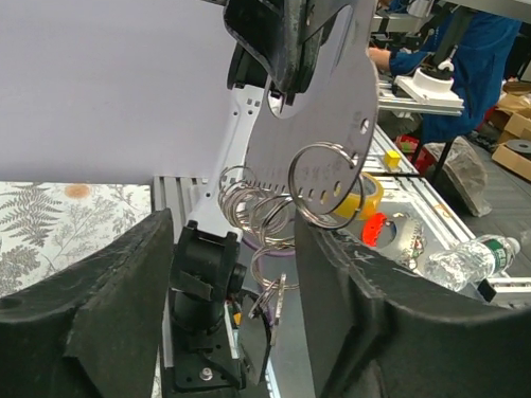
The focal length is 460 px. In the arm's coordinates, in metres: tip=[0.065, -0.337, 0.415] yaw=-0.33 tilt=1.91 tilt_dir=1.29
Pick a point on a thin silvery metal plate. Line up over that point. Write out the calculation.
Thin silvery metal plate: at (334, 119)
Spot straight below the gripper: below the picture
Gap right in the picture ≈ 0.030 m
Gap up in the picture ≈ 0.018 m
Picture right, in the arm's axes = (cos(yaw), sin(yaw)) = (cos(-0.33), sin(-0.33)) = (0.946, -0.324)
Picture up, in the arm's axes = (-sin(yaw), cos(yaw)) = (0.324, 0.946)
Move = gap right · picture right + gap up · picture up = 0.030 · (0.946, -0.324) + 0.018 · (0.324, 0.946) = (0.034, 0.007) m
New position = tip + move = (0.065, -0.337) + (0.034, 0.007) = (0.099, -0.330) m
Length of the move = √(0.034² + 0.007²) = 0.035 m
Lined up before the move (within 0.02 m)? 0.035 ≥ 0.02, so no
